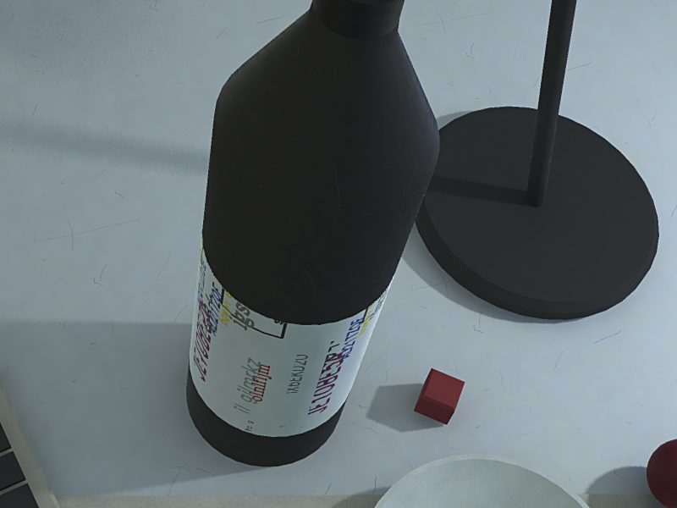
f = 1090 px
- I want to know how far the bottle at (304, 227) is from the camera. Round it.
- about 40cm
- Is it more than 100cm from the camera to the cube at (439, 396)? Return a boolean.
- false
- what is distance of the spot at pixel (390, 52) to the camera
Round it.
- about 37cm
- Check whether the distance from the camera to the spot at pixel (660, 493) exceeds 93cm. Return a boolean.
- false
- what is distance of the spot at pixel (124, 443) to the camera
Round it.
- about 58cm
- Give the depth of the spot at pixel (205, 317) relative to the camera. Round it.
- about 50cm
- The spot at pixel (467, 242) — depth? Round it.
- about 67cm
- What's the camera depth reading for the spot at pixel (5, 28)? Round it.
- about 73cm
